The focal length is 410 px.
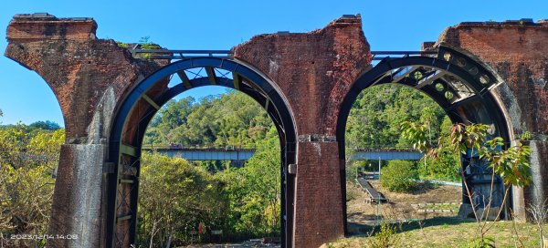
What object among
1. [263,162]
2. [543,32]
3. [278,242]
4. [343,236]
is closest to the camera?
[343,236]

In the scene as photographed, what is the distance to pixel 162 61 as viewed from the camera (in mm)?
13812

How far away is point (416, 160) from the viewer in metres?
49.2

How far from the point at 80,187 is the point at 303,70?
7737mm

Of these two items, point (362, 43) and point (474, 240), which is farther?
point (362, 43)

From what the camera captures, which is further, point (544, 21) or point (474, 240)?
point (544, 21)

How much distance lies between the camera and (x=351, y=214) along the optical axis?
1184 inches

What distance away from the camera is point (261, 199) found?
25484 millimetres

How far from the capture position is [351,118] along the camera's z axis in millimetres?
66875

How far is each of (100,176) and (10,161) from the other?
12.5 feet

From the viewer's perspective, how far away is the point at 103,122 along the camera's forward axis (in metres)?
12.9

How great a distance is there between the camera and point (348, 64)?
13438 mm

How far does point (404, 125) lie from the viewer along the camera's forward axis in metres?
6.13

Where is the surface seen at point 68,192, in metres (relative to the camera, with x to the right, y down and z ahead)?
(-6.10, 2.05, 12.22)

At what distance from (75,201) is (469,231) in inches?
453

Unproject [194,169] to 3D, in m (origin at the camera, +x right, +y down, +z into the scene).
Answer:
(-4.05, 2.31, 21.02)

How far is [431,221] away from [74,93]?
12.8 meters

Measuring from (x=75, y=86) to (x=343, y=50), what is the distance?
8741 millimetres

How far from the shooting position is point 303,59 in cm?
1343

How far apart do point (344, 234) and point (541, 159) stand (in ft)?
23.1

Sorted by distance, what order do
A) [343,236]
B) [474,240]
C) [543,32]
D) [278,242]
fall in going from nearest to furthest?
[474,240] < [343,236] < [543,32] < [278,242]

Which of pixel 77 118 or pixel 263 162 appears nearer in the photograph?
pixel 77 118

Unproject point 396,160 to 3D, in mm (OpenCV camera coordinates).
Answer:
(13225, 3884, 44188)
